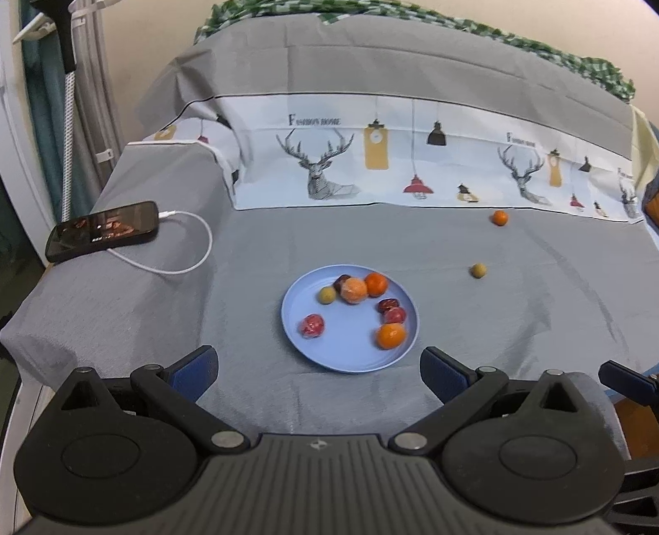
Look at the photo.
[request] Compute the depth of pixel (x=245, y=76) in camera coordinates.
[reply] 62.5 cm.
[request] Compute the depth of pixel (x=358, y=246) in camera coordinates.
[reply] 58.7 cm.
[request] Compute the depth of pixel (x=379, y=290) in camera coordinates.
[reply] 48.1 cm.
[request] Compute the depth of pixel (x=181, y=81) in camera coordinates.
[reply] 62.6 cm.
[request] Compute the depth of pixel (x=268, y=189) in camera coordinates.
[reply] 70.9 cm.
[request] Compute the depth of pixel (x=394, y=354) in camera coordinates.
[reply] 41.1 cm.
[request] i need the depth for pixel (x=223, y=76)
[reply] 61.0 cm.
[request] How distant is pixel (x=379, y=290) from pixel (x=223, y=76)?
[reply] 60.4 cm.
